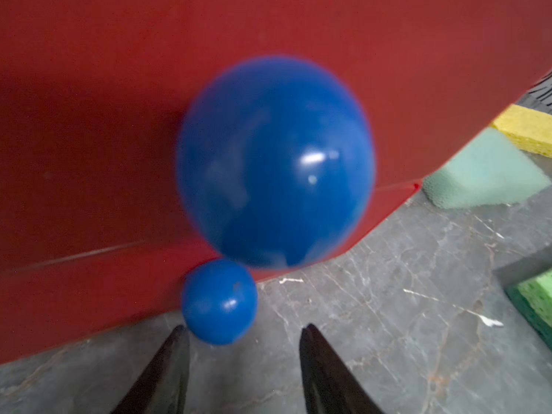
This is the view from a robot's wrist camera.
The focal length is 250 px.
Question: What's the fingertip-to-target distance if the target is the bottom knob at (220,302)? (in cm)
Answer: Approximately 1.7 centimetres.

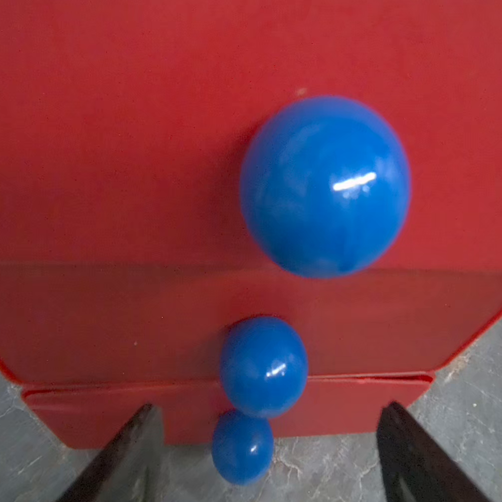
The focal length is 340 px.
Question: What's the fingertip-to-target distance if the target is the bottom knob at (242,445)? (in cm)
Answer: Approximately 6.8 centimetres.

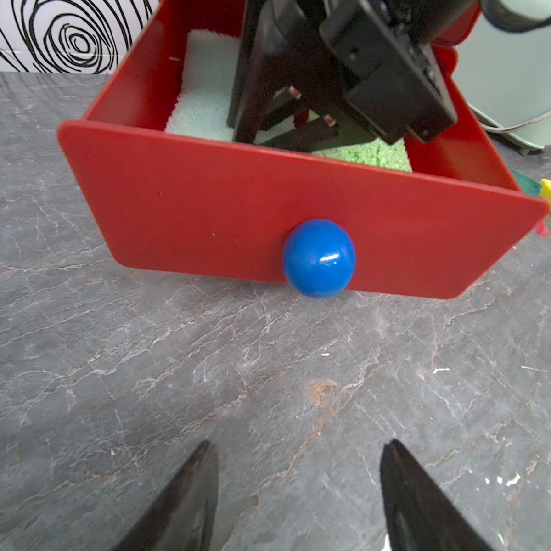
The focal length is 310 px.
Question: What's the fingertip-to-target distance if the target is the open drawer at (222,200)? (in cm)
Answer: Approximately 8.7 centimetres.

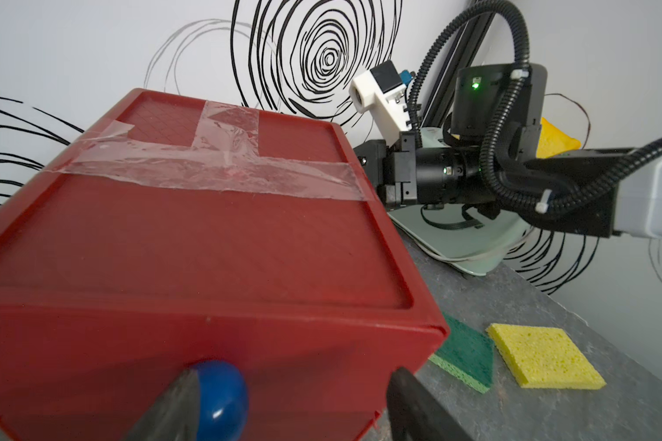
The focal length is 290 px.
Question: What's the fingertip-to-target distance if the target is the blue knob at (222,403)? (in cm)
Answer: Approximately 2.6 centimetres.

